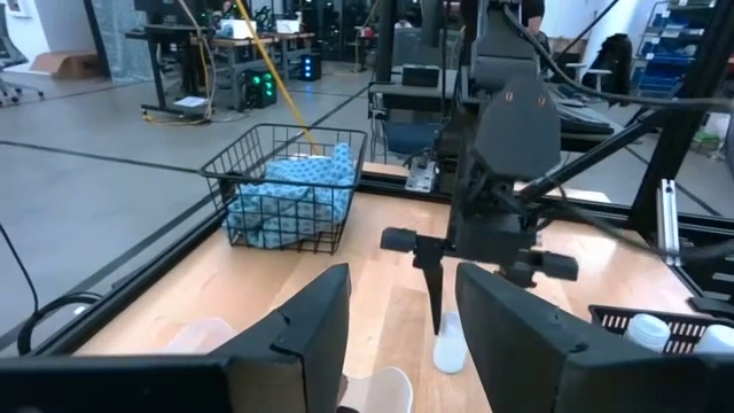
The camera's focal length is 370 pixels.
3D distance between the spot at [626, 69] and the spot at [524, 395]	499.7 cm
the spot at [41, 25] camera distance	461.4 cm
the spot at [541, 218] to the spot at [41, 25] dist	635.5 cm
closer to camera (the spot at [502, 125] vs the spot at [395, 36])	the spot at [502, 125]
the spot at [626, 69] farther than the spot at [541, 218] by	326.5 cm
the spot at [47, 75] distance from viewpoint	484.6 cm
